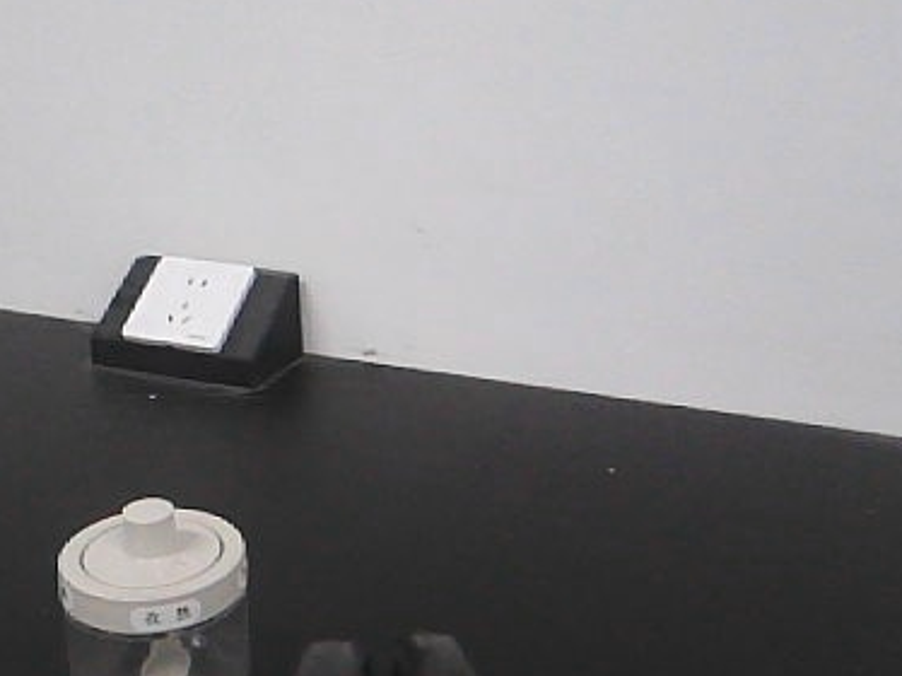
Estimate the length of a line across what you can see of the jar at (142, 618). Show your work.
True size ≈ 7.6 cm
Edge pixels: (66, 621), (247, 616)
Size in the image = sqrt((247 - 66)^2 + (621 - 616)^2) = 181 px
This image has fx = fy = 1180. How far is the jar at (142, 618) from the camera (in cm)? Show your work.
Distance from the camera = focal length * true size / size in the image = 1180 * 7.6 / 181 = 49.5 cm
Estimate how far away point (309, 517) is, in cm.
71.3
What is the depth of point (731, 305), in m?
0.829
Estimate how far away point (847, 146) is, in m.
0.763
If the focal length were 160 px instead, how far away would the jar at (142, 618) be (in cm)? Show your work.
Distance from the camera = focal length * true size / size in the image = 160 * 7.6 / 181 = 6.7 cm
